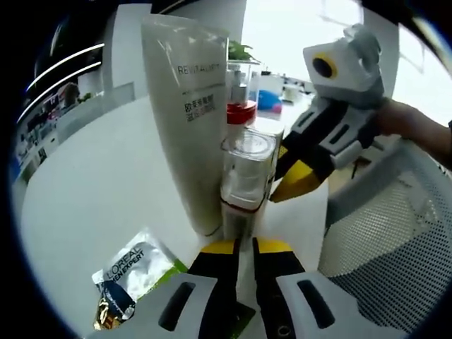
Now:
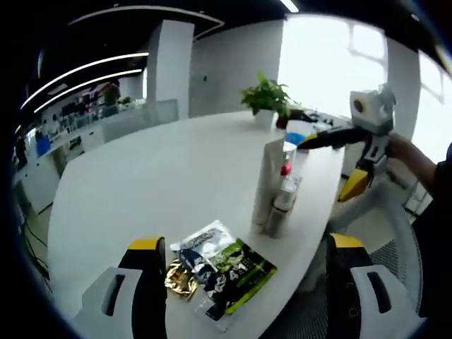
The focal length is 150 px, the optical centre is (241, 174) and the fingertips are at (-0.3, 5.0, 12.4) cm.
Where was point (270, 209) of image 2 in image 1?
[219, 206]
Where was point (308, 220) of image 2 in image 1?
[295, 214]
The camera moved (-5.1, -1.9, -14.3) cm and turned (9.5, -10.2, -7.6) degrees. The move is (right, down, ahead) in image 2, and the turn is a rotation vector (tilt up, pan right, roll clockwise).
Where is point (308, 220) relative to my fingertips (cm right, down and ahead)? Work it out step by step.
Same point in image 1: (295, 214)
Lens distortion: too large to triangulate
Estimated depth ≈ 31.3 cm
Right of the camera ≈ 15.6 cm
Down from the camera ≈ 10.8 cm
From the fingertips = (right, down, depth) - fingertips = (15.6, 10.8, 31.3) - (-0.3, 5.0, 12.4) = (15.9, 5.8, 18.9) cm
Between the fingers? no
